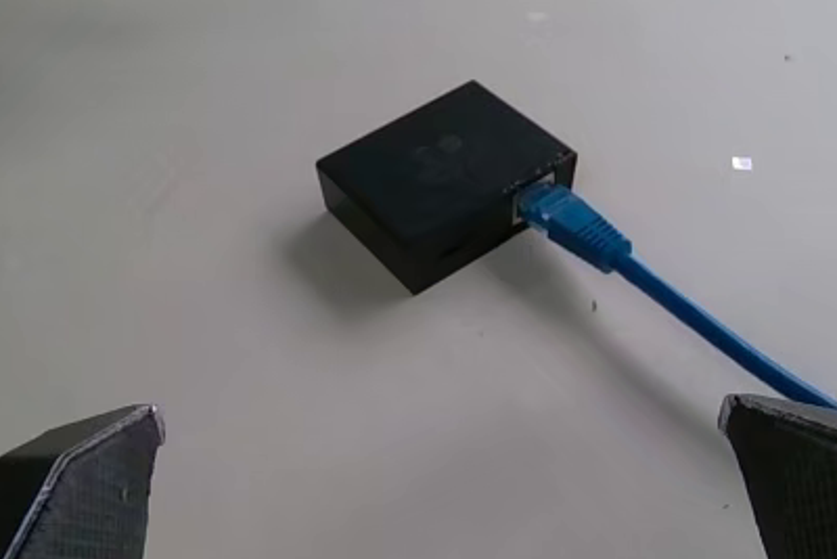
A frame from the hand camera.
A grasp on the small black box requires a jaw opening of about 57 mm.
